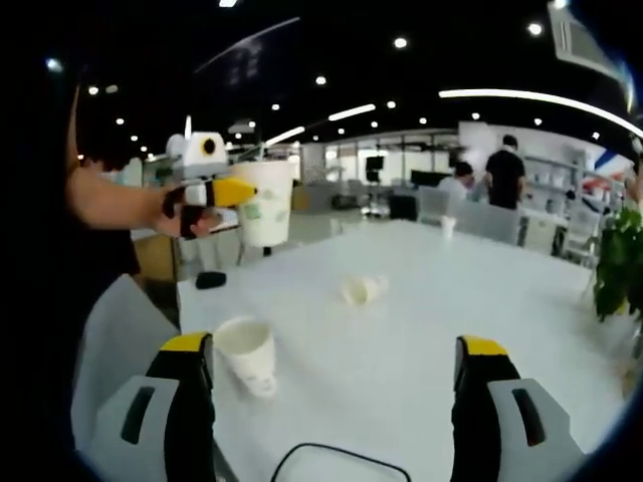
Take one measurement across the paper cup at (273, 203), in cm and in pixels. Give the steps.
Physical size ≈ 4.9 cm
Edge pixels: (240, 205), (291, 203)
Size in the image = √((291 - 240)² + (205 - 203)²) = 51 px
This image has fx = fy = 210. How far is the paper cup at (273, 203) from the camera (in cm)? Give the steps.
Distance from the camera = focal length · physical size / size in the image = 210 · 4.9 / 51 = 20.2 cm
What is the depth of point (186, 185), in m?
0.21
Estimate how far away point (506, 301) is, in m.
0.39
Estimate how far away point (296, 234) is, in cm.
386.0
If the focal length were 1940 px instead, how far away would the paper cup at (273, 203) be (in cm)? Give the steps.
Distance from the camera = focal length · physical size / size in the image = 1940 · 4.9 / 51 = 186.4 cm
